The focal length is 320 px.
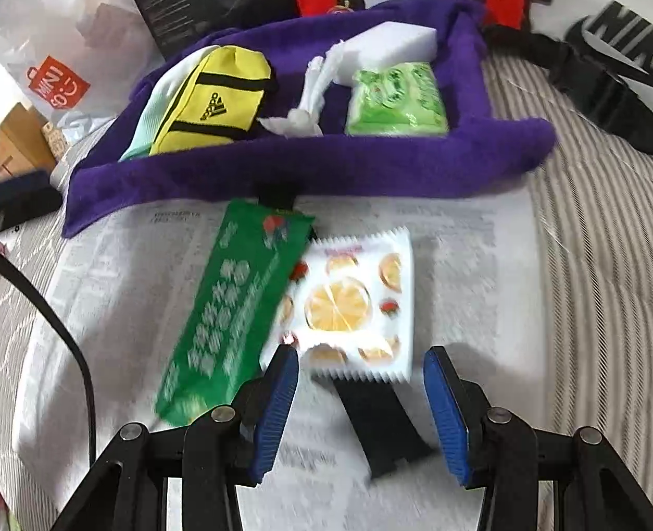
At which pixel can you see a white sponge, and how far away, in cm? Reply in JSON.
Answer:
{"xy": [391, 45], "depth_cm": 18.6}

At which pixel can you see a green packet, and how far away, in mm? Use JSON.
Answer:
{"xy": [235, 303], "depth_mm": 148}

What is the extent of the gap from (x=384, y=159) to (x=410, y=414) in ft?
0.366

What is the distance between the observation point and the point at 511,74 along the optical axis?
203mm

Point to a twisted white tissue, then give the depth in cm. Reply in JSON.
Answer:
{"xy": [303, 110], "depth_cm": 17.3}

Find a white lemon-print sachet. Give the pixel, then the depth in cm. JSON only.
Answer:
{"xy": [355, 303], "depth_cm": 13.1}

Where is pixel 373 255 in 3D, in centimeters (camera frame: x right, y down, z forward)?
(2.0, -0.4, 13.7)

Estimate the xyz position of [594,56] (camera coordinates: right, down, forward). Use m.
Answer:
(0.203, -0.170, 0.143)

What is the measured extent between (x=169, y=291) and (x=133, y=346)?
4.1 centimetres

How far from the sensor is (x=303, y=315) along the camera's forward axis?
5.44 inches

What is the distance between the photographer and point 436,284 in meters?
0.135

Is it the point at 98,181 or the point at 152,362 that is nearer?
the point at 152,362

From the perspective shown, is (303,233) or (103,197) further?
(103,197)

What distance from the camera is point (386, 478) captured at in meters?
0.102

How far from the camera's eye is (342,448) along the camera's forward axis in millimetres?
113

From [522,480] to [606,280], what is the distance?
123 millimetres

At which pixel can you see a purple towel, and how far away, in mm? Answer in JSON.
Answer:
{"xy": [303, 173], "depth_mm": 164}

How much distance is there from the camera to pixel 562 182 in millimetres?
143

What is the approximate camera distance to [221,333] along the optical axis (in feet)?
0.472

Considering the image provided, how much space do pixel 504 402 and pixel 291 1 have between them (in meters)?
0.383

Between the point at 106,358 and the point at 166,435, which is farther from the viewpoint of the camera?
the point at 106,358

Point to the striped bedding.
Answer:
(641,308)

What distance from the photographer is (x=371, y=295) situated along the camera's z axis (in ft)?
0.425
